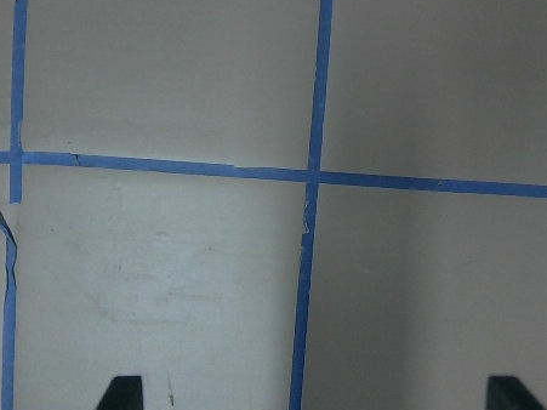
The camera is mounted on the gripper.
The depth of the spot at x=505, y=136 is 44.3 cm.
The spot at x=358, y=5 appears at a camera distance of 43.1 cm.
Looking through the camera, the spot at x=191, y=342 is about 46.4 cm away.
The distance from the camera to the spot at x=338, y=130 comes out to 44.2 cm.
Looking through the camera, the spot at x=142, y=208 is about 45.1 cm away.
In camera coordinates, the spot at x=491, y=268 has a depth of 45.6 cm.
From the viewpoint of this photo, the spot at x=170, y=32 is 43.4 cm away.
